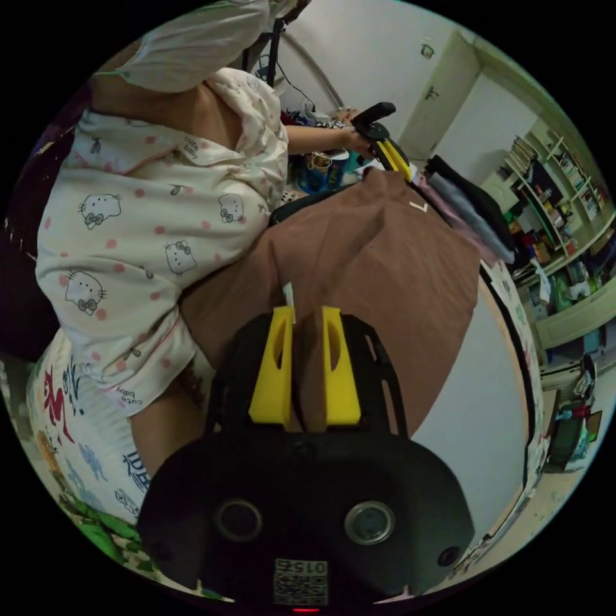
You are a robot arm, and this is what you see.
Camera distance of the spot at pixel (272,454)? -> Approximately 4 cm
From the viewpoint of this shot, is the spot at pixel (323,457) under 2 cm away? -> No
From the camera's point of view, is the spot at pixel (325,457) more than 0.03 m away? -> Yes
